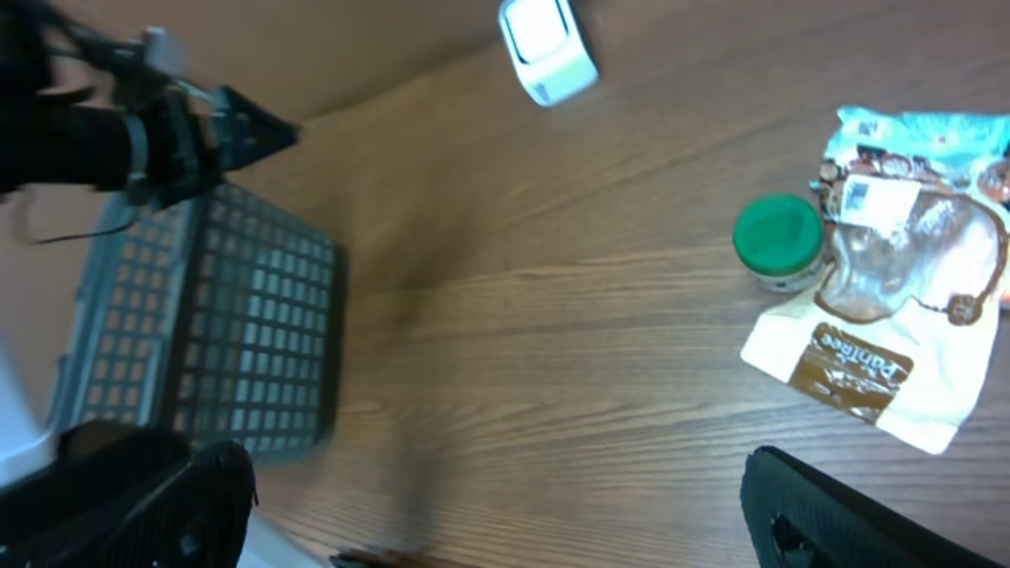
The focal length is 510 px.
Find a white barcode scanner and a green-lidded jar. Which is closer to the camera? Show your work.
White barcode scanner: pixel (549, 46), depth ≈ 62.1 cm
Green-lidded jar: pixel (777, 239), depth ≈ 40.9 cm
Comparison: 40.9 < 62.1
Answer: green-lidded jar
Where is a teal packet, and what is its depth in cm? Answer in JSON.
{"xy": [925, 134], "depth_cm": 41.8}
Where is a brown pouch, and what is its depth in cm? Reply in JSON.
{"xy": [854, 366], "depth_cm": 40.9}
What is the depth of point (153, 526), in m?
0.069
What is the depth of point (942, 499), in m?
0.377
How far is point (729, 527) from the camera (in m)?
0.450
